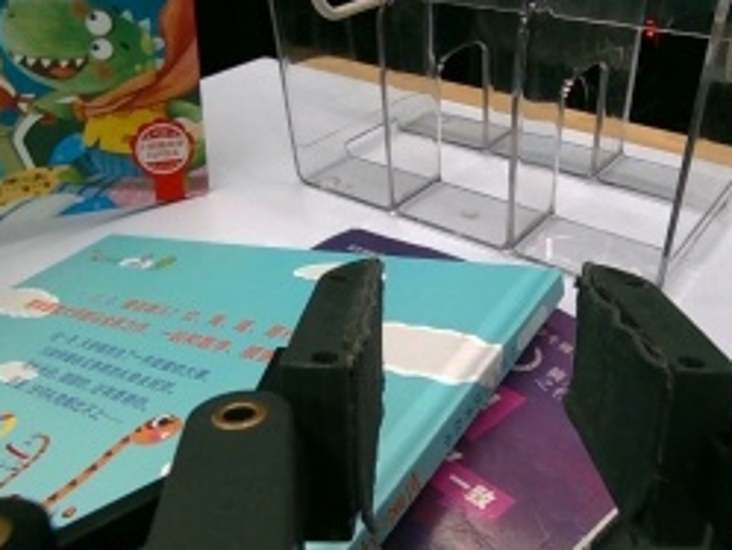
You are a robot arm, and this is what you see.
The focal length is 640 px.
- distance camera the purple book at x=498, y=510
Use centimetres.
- Maybe 15.7 centimetres.
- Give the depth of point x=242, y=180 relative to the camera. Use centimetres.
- 42.9 centimetres, roughly.
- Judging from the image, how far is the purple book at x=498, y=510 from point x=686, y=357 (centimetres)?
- Somewhere around 9.7 centimetres.
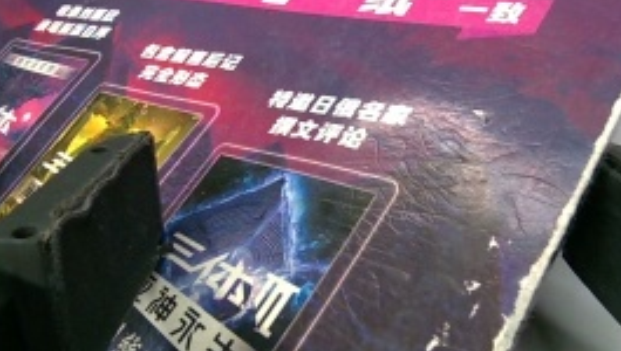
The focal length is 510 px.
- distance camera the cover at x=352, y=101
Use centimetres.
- Maybe 9.3 centimetres.
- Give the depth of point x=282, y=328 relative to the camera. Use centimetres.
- 8.9 centimetres, roughly.
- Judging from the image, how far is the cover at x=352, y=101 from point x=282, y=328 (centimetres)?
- Somewhere around 4.2 centimetres.
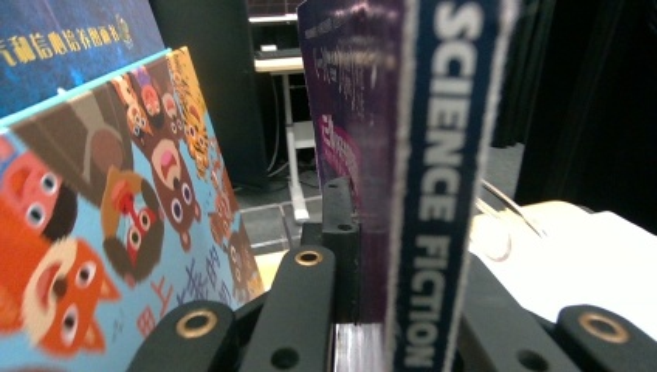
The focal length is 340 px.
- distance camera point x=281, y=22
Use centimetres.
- Maybe 159.5 centimetres.
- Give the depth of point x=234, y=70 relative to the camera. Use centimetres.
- 144.7 centimetres, roughly.
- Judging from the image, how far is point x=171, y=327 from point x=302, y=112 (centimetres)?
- Somewhere around 182.1 centimetres.
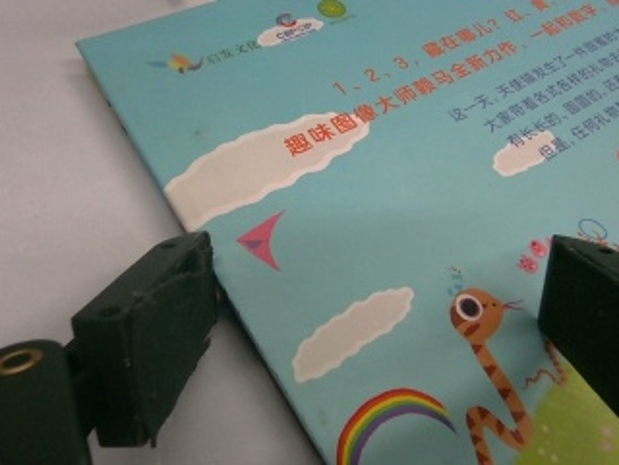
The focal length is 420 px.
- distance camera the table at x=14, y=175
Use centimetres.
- Maybe 14.9 centimetres.
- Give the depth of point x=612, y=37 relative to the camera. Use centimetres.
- 17.8 centimetres, roughly.
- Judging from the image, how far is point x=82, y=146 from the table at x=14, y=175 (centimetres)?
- Somewhere around 2.3 centimetres.
